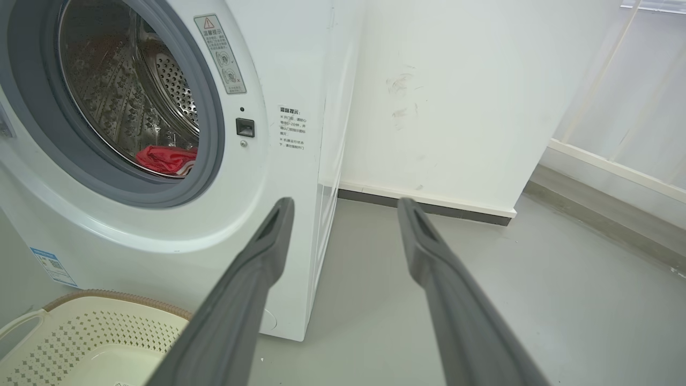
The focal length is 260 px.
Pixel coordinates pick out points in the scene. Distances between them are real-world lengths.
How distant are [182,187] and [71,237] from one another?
0.296 m

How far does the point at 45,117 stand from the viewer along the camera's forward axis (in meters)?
0.392

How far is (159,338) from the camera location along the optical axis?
49.8 centimetres

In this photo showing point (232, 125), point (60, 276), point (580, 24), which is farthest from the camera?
point (580, 24)

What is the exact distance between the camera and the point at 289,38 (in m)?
0.256

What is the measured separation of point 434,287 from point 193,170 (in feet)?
1.267

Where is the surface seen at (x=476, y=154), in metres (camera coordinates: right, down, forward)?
(0.460, -0.118, 0.888)

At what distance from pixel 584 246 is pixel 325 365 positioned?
1078 millimetres

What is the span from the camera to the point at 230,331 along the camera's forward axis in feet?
0.201

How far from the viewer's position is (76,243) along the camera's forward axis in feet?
1.581

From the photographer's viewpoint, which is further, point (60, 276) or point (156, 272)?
point (60, 276)

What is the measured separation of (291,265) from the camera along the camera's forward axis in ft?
1.406

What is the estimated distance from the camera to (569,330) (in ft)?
2.207

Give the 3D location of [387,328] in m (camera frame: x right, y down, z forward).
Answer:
(0.113, 0.337, 0.632)

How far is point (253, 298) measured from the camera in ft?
0.234

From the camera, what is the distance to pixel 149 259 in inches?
18.55

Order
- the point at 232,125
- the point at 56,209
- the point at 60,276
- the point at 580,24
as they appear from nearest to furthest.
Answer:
the point at 232,125
the point at 56,209
the point at 60,276
the point at 580,24

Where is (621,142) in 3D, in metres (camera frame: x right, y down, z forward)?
(1.278, -0.210, 1.136)

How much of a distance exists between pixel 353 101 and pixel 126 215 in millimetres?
669

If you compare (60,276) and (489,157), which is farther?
(489,157)

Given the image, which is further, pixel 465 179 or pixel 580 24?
pixel 465 179

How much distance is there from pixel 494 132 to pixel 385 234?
48.6 centimetres

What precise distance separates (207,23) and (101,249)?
0.467m
